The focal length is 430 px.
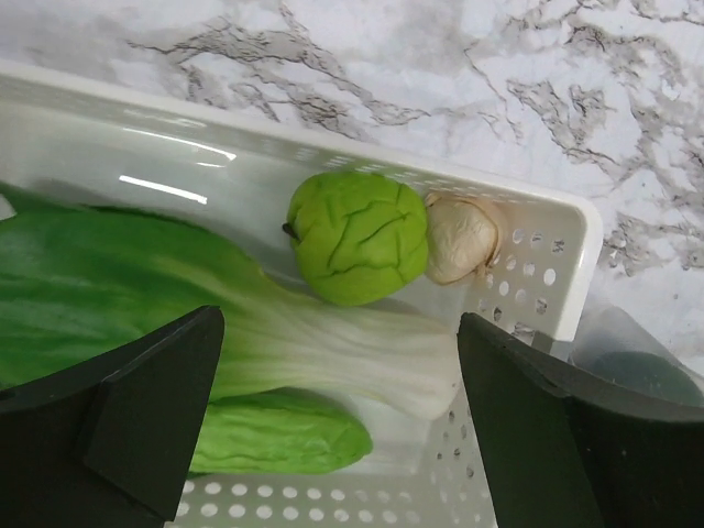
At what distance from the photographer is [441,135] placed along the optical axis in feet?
0.821

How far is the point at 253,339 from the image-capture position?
19.2 centimetres

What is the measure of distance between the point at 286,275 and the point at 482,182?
0.125 m

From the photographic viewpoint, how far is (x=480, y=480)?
0.232m

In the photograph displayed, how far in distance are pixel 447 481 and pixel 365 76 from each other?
0.244m

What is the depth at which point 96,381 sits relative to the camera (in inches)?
3.28

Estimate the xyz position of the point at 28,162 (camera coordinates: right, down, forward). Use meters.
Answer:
(-0.164, -0.054, 0.214)

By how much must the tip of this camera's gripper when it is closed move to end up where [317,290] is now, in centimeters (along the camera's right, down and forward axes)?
(-1.1, -0.9, 5.3)

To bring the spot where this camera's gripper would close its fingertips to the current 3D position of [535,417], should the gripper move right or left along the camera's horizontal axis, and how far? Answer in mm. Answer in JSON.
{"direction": "right", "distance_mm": 42}

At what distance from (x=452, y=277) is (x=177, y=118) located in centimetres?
15.0

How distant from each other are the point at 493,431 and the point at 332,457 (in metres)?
0.147

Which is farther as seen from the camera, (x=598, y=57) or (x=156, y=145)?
(x=598, y=57)

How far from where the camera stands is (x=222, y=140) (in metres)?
0.216

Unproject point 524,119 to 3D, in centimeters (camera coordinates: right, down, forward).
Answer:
(10.2, -9.0, 25.7)

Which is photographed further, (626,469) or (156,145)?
(156,145)

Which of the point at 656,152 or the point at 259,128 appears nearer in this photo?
the point at 259,128

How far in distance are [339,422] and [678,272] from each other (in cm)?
26.1

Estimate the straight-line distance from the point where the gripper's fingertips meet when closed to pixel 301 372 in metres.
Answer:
0.065

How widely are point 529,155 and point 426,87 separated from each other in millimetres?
77

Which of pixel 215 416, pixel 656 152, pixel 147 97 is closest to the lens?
pixel 147 97

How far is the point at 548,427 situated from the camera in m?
0.078

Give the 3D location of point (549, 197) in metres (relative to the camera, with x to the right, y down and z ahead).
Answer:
(0.081, -0.030, 0.179)

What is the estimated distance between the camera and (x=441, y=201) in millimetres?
226

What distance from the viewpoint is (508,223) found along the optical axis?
0.734 feet

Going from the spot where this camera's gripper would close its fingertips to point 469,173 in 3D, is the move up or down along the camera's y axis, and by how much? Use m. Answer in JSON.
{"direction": "up", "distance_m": 0.057}

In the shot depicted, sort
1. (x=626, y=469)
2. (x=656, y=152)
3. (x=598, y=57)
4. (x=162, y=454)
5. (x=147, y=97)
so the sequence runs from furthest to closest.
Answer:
1. (x=656, y=152)
2. (x=598, y=57)
3. (x=147, y=97)
4. (x=162, y=454)
5. (x=626, y=469)

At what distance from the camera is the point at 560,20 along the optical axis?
24.8 cm
